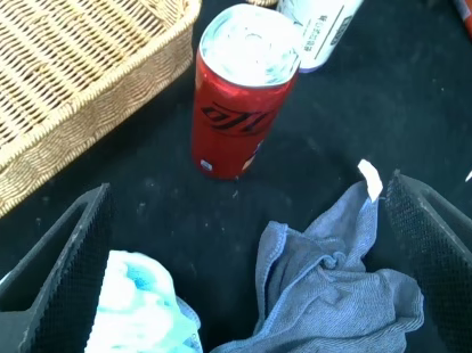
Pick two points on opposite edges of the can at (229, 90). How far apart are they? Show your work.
Actual size ≈ 5.1 cm
Edges: (196, 89), (286, 94)
Size in pixels = √((286 − 196)² + (94 − 89)²) = 90 px
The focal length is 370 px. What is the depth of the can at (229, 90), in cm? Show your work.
Distance from the camera = focal length × actual size ÷ size in pixels = 370 × 5.1 ÷ 90 = 21.0 cm
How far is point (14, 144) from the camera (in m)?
0.241
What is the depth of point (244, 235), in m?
0.313
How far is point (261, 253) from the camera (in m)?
0.293
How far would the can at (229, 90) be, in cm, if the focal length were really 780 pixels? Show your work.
Distance from the camera = focal length × actual size ÷ size in pixels = 780 × 5.1 ÷ 90 = 44.2 cm
